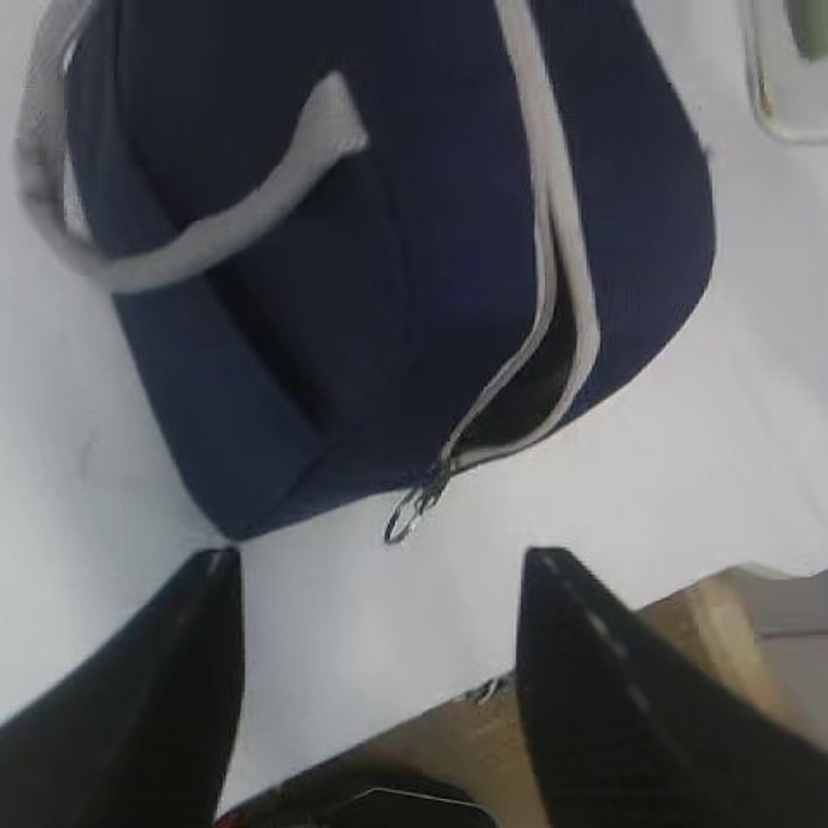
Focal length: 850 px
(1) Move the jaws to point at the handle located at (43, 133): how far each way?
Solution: left by 6.2 inches / up by 1.5 inches
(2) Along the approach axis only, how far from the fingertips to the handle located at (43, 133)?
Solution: 12.6 inches
